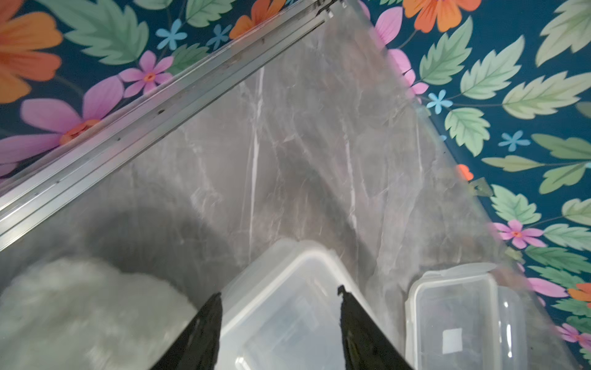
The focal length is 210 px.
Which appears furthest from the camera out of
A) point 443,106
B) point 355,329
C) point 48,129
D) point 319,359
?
point 443,106

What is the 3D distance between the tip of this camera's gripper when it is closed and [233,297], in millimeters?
138

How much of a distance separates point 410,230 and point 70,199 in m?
0.38

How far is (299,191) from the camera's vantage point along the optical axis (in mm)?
242

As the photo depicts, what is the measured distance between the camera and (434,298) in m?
0.29

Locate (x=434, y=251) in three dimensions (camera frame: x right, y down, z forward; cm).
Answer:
(21.3, 8.7, 29.5)

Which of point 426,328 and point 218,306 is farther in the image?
point 426,328

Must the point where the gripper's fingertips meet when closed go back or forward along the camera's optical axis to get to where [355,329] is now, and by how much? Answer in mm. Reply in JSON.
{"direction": "back", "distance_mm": 22}

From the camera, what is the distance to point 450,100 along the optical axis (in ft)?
1.02

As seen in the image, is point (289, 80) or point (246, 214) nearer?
point (246, 214)

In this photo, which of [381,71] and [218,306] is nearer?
[218,306]

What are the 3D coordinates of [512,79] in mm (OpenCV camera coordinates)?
(276, -122, 251)

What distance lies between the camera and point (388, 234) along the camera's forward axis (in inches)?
10.80

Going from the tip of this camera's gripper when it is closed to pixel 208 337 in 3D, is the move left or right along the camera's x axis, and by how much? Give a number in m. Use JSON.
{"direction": "left", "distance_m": 0.025}

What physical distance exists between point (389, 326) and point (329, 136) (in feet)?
0.79

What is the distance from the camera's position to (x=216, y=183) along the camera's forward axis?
0.22 m

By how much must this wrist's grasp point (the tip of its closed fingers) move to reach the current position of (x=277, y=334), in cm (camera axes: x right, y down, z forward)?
(-0.9, 9.9, 12.6)

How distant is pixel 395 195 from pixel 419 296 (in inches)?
5.21

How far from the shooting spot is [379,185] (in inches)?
10.90

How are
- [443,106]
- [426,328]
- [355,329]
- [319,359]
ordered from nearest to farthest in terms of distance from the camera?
[355,329] → [319,359] → [426,328] → [443,106]

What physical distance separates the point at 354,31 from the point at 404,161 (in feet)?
0.61

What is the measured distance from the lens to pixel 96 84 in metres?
0.20

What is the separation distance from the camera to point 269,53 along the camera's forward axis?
25.0 centimetres

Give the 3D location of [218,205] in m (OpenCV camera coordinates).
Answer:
(-0.071, 0.018, 0.215)

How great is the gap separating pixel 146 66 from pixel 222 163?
12.1 centimetres

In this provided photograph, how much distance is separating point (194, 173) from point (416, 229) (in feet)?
0.97

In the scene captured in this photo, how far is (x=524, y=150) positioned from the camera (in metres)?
0.28
